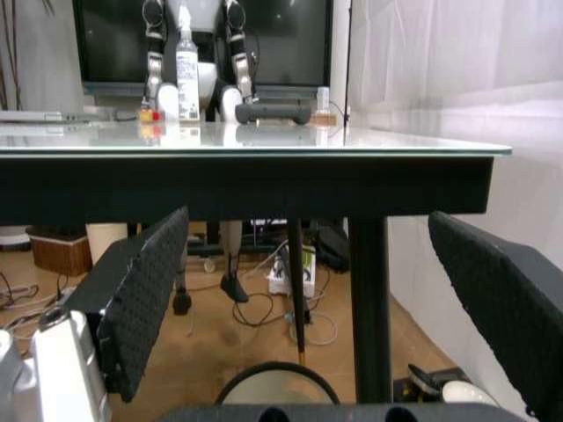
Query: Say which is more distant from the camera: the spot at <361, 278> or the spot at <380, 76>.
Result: The spot at <380, 76>.
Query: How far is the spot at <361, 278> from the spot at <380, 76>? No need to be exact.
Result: About 149 centimeters.
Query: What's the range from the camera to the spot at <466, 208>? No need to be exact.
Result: About 27 centimeters.
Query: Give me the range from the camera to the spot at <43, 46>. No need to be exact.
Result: About 224 centimeters.
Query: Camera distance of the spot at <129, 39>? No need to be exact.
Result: About 217 centimeters.
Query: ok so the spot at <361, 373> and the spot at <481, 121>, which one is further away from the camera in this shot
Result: The spot at <481, 121>.
